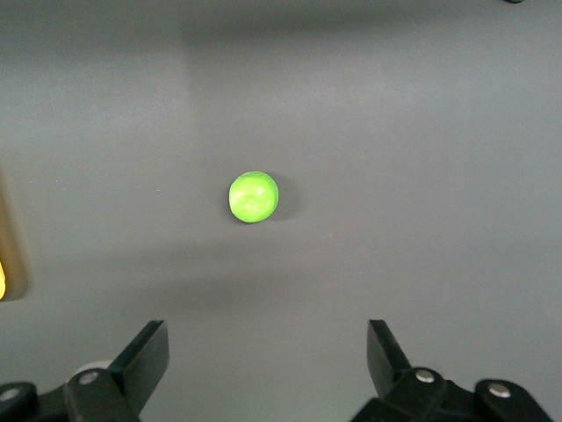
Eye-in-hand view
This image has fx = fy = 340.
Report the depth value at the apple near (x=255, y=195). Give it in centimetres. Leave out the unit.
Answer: 48.9
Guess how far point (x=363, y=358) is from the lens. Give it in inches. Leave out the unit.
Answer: 24.4
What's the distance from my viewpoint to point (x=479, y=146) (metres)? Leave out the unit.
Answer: 0.543
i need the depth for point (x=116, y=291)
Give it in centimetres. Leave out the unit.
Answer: 59.1
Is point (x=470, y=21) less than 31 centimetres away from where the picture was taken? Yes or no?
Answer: No.
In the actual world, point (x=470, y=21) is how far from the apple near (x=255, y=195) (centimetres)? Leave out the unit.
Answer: 41.6
